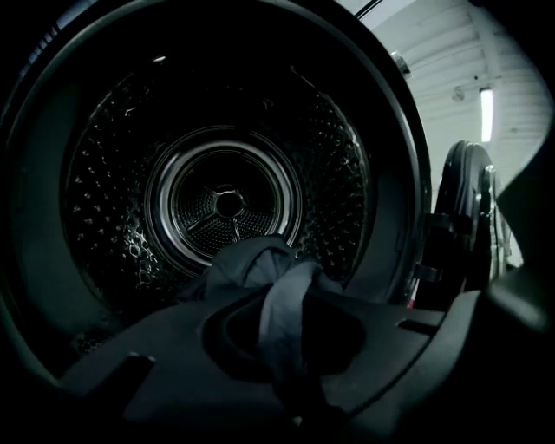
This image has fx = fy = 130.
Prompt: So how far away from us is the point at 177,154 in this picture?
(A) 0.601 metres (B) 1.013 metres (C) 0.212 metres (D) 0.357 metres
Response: D

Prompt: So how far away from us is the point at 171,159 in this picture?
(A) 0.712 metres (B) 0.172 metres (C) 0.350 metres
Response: C

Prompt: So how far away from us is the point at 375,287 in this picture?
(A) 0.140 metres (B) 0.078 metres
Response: A

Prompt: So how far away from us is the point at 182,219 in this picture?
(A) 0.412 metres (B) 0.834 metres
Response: A

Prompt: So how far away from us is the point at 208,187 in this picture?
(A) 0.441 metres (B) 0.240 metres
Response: A

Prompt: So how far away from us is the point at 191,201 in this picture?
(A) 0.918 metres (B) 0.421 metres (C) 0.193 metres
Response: B

